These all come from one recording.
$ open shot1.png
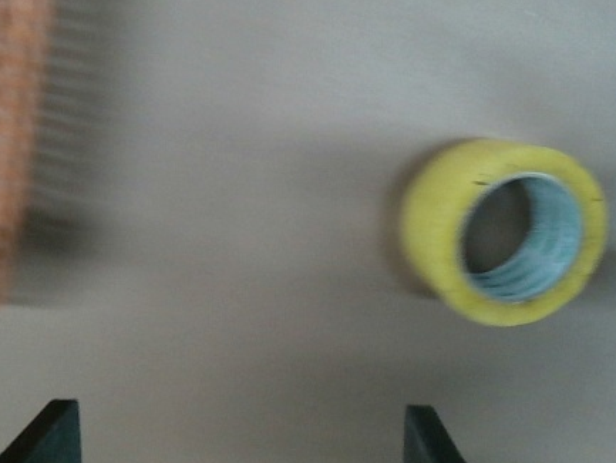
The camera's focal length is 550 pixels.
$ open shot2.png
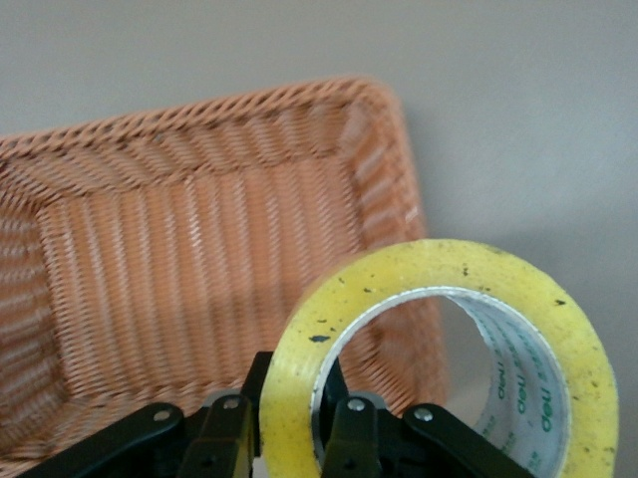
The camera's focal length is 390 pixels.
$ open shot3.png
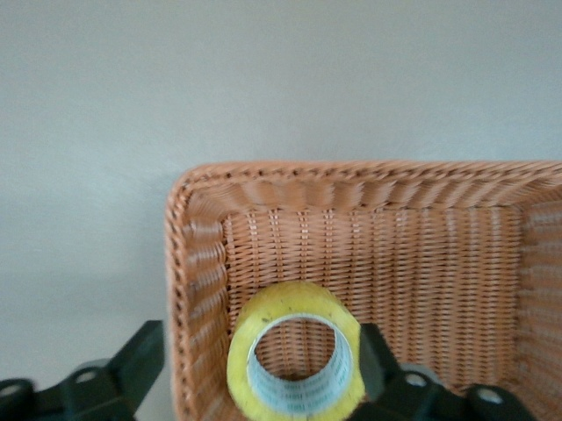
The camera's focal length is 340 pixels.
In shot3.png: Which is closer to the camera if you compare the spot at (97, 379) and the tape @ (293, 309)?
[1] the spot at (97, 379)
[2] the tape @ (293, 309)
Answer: [1]
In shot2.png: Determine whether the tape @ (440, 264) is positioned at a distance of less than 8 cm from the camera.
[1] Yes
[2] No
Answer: [2]
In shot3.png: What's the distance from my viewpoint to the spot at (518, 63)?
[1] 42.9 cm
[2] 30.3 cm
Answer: [2]
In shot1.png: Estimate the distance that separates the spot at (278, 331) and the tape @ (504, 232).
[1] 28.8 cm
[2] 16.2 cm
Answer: [2]
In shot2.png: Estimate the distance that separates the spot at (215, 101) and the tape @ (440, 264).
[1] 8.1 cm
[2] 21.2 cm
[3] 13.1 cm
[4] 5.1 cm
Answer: [2]
